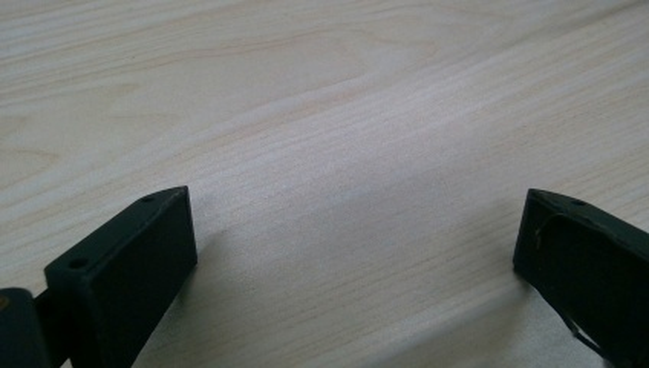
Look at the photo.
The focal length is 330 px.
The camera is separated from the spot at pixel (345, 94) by 5.1 in.
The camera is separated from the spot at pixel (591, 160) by 4.6 in.
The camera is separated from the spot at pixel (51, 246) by 4.1 in.
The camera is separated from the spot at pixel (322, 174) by 4.5 in.
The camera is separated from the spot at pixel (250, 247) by 4.1 in.
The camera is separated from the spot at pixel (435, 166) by 4.5 in.
